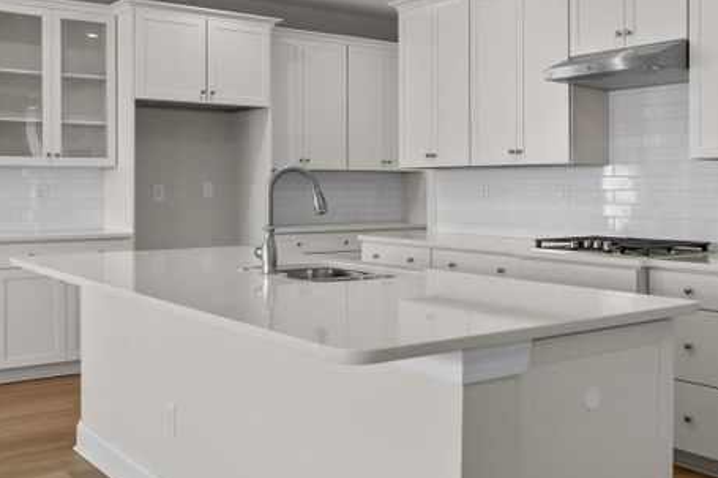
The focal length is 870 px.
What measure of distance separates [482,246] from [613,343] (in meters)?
2.53

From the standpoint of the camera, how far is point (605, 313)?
6.71 feet

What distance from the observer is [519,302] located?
2.29 metres

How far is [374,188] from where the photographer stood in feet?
24.0

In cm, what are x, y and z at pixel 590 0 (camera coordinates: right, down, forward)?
(114, -118, 415)

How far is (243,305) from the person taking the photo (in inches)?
91.2

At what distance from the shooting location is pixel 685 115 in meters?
4.04

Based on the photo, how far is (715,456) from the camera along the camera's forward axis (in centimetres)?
334

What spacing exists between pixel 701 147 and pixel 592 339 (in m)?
1.96

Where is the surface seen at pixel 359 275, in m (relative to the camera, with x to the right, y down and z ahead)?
(0.01, 0.13, 3.28)

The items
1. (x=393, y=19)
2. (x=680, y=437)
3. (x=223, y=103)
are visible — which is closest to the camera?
(x=680, y=437)

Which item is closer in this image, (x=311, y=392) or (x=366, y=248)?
(x=311, y=392)

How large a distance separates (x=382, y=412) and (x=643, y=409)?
2.20 ft

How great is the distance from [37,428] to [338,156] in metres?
3.03

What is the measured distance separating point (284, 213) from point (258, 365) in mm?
4276

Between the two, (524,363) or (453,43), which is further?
(453,43)

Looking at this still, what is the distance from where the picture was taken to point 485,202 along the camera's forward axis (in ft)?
17.8

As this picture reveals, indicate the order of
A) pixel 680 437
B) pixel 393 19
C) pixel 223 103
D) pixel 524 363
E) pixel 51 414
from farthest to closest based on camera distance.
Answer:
pixel 393 19
pixel 223 103
pixel 51 414
pixel 680 437
pixel 524 363

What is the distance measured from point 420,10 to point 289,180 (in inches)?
78.5

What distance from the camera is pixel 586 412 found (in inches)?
81.4

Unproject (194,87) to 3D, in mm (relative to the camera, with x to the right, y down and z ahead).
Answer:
(-1091, -1028, 6052)

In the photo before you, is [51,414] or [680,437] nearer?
[680,437]

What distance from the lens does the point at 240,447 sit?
9.23 feet
